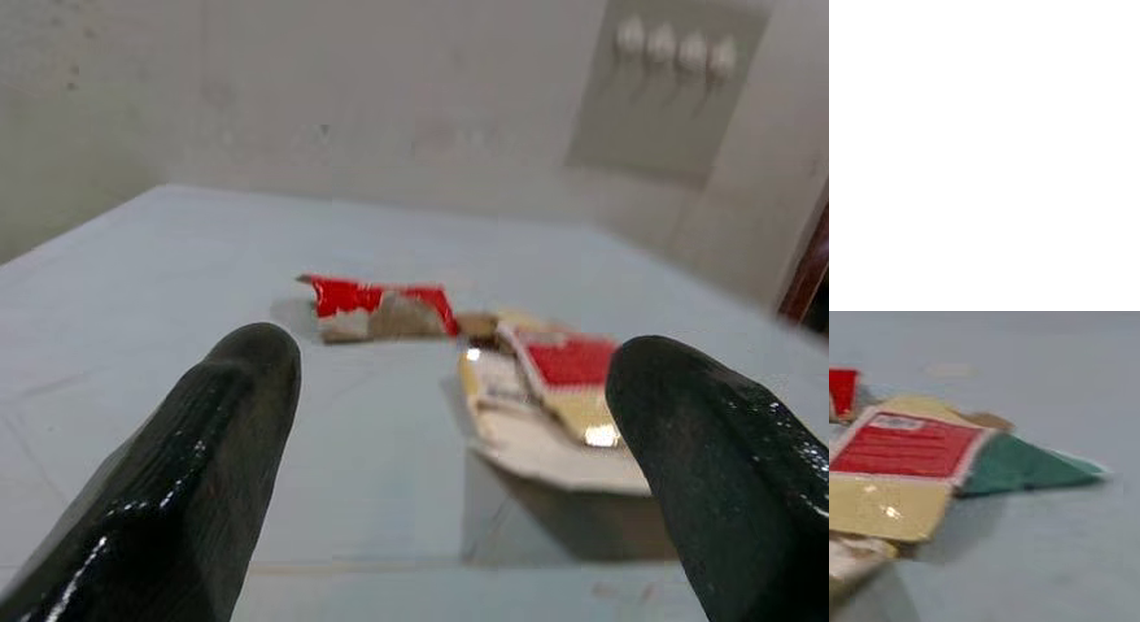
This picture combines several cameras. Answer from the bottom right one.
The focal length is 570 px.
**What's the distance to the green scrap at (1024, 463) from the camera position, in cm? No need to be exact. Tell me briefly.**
About 32 cm.

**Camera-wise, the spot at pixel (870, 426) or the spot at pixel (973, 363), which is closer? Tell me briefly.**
The spot at pixel (870, 426) is nearer.

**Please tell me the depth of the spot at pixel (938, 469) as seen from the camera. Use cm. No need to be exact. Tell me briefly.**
Its depth is about 29 cm.

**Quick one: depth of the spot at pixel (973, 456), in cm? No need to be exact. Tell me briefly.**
About 30 cm from the camera.

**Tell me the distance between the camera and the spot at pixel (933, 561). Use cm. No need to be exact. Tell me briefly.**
It's 26 cm away.

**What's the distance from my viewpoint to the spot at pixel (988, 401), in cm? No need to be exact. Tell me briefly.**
45 cm from the camera.

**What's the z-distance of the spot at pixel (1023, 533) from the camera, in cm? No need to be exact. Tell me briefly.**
28 cm or so.

